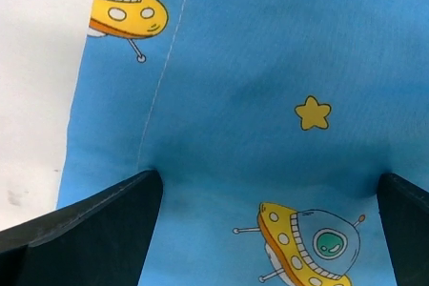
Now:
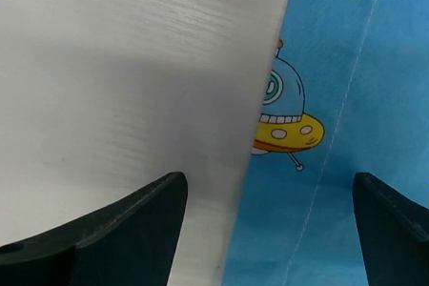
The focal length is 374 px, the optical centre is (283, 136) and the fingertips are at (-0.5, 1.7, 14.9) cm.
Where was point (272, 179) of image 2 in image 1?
[111, 69]
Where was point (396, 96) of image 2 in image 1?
out of view
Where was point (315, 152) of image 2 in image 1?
[157, 41]
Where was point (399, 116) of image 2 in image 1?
[255, 9]
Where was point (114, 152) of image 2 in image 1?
out of view
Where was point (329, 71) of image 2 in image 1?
out of view
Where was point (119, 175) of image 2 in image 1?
out of view
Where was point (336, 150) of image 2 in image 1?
[180, 42]
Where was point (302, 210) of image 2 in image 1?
[144, 111]
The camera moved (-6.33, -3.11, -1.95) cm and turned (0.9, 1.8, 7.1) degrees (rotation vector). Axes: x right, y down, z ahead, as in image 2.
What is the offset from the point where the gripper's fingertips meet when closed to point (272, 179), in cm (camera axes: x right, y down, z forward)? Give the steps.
Match in image 1: (111, 69)
Lens distortion: small
With the camera's turn undone = (111, 69) rotated by (-0.9, -1.8, -7.1) degrees = (90, 97)
Parallax in x = 90 − 272 = -182 px
Pixels from centre = 90 − 283 = -193 px
Depth = (focal length × move right − pixels from centre × move ahead) ÷ parallax = (374 × (-6.33) − (-193) × (-1.95)) ÷ (-182) = (-2367.42 − 376.35) ÷ (-182) = -2743.77 ÷ (-182) = 15.1 cm
Right of the camera = (x − centre x) × depth ÷ focal length = (272 − 283) × 15.1 ÷ 374 = -0.4 cm
Down from the camera = (y − centre y) × depth ÷ focal length = (179 − 136) × 15.1 ÷ 374 = 1.7 cm
Offset = (right, down, depth) − fingertips = (-0.4, 1.7, 15.1) − (-0.5, 1.7, 14.9) = (0.1, 0.0, 0.2) cm
Between the fingers? yes
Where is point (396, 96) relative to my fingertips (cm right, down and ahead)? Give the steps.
Match in image 1: out of view, so can't triangulate
Estimated depth ≈ 14.2 cm
Right of the camera = (x − centre x) × depth ÷ focal length = (396 − 283) × 14.2 ÷ 374 = 4.3 cm
Down from the camera = (y − centre y) × depth ÷ focal length = (96 − 136) × 14.2 ÷ 374 = -1.5 cm
Offset = (right, down, depth) − fingertips = (4.3, -1.5, 14.2) − (-0.5, 1.7, 14.9) = (4.8, -3.2, -0.7) cm
Between the fingers? no
